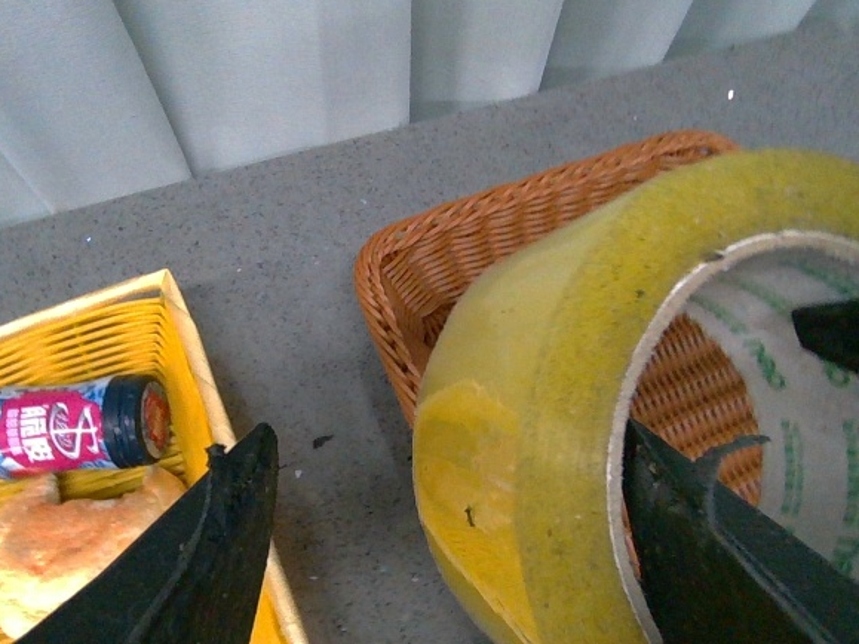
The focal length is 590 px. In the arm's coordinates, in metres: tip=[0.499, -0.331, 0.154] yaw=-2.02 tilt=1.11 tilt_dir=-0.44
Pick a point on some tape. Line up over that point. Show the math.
Tape: pixel (543, 347)
Going straight down, the gripper lands at: (443, 450)
Error right in the image ≈ 0.012 m
Error up in the image ≈ 0.005 m
Image right, in the arm's axes = (cos(yaw), sin(yaw)) = (cos(-2.02), sin(-2.02)) = (-0.434, -0.901)
Image up, in the arm's axes = (-sin(yaw), cos(yaw)) = (0.901, -0.434)
Move = error right * image right + error up * image up = 0.012 * (-0.434, -0.901) + 0.005 * (0.901, -0.434) = (-0.001, -0.013) m
Target = tip + move = (0.499, -0.331) + (-0.001, -0.013) = (0.498, -0.344) m
Distance to move = sqrt((-0.001)^2 + (-0.013)^2) = 0.013 m
Already lined up (within 0.02 m)? 0.013 < 0.02, so yes
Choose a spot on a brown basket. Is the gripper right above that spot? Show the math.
Brown basket: pixel (416, 267)
Going straight down, the gripper lands at: (443, 450)
Error right in the image ≈ 0.007 m, ignoring height (the point only appears left of the landing spot because of the viewpoint)
Error up in the image ≈ 0.177 m
Image right, in the arm's axes = (cos(yaw), sin(yaw)) = (cos(-2.02), sin(-2.02)) = (-0.434, -0.901)
Image up, in the arm's axes = (-sin(yaw), cos(yaw)) = (0.901, -0.434)
Move = error right * image right + error up * image up = 0.007 * (-0.434, -0.901) + 0.177 * (0.901, -0.434) = (0.156, -0.083) m
Target = tip + move = (0.499, -0.331) + (0.156, -0.083) = (0.655, -0.414) m
Distance to move = sqrt(0.156^2 + (-0.083)^2) = 0.177 m
Lined up (within 0.02 m)? 0.177 >= 0.02, so no
